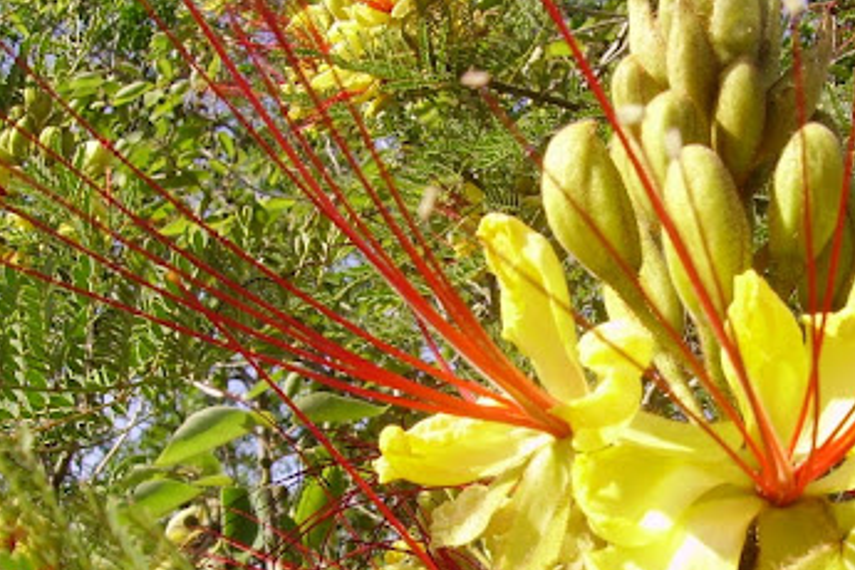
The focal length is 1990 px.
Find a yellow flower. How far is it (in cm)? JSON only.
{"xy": [516, 452], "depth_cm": 22.4}
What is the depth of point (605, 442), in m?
0.204
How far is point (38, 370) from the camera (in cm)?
29.3
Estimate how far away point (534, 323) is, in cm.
22.0
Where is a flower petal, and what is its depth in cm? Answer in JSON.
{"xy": [534, 303], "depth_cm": 22.1}
